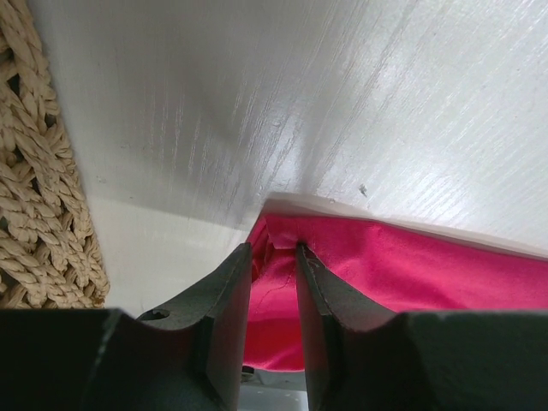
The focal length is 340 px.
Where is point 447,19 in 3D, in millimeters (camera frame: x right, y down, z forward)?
(41, -45, 79)

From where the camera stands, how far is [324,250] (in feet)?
0.50

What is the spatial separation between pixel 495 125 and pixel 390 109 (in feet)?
0.11

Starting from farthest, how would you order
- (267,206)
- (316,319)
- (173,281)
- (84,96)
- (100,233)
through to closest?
1. (173,281)
2. (100,233)
3. (267,206)
4. (84,96)
5. (316,319)

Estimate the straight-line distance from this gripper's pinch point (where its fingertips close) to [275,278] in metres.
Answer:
0.03

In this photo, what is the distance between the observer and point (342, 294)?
0.09 metres

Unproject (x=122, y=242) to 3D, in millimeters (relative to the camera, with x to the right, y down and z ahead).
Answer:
(-80, 17, 173)

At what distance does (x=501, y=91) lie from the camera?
9.3 centimetres

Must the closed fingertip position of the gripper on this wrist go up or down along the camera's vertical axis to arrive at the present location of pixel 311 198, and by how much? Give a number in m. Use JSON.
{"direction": "up", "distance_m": 0.022}

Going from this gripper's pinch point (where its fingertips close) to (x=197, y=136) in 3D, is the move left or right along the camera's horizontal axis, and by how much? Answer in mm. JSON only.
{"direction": "left", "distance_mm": 25}

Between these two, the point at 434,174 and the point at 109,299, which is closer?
the point at 434,174

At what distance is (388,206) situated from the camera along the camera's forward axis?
13.7cm

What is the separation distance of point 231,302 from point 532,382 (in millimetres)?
69

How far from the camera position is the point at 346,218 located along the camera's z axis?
0.15 metres

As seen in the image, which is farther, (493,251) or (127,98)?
(493,251)

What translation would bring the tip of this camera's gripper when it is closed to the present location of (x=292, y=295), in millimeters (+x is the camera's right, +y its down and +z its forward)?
(11, 30, 39)

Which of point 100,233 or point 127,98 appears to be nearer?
point 127,98

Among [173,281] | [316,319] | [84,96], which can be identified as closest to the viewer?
[316,319]

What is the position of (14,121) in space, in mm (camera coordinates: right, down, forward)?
(-66, -23, 84)

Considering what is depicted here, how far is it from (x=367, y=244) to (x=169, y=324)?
0.11 meters

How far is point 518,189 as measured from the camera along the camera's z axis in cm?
12.5

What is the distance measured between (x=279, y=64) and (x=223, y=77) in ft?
0.05

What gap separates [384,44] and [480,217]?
0.305 feet

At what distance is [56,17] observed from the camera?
0.08m

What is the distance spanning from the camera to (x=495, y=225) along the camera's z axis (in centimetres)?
14.4

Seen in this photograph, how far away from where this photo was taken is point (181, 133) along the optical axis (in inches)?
4.38

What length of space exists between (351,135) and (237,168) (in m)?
0.04
